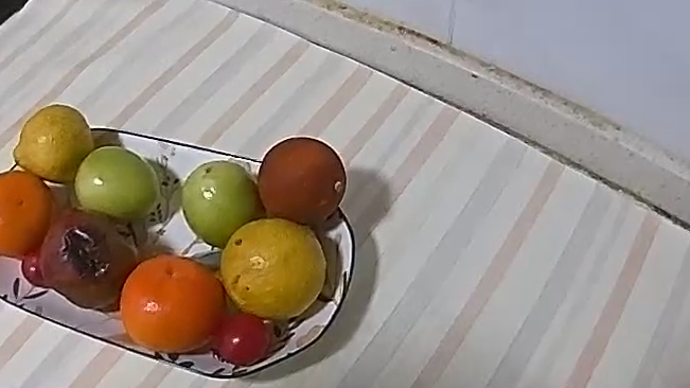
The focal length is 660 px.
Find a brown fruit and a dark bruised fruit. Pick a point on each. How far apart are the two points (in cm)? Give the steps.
Brown fruit: at (302, 178), depth ≈ 39.4 cm
Dark bruised fruit: at (85, 250), depth ≈ 39.3 cm
Gap in the image plane ≈ 14.0 cm
Depth gap = 39.4 − 39.3 = 0.1 cm
Distance = √(gap in the image plane² + depth gap²) = √(14.0² + 0.1²) = 14.0 cm
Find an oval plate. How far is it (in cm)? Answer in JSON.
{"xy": [166, 231], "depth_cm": 46.3}
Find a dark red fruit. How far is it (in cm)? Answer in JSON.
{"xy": [244, 341], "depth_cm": 37.6}
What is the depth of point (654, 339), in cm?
38.0
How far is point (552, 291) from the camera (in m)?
0.41
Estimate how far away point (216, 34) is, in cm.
58.2
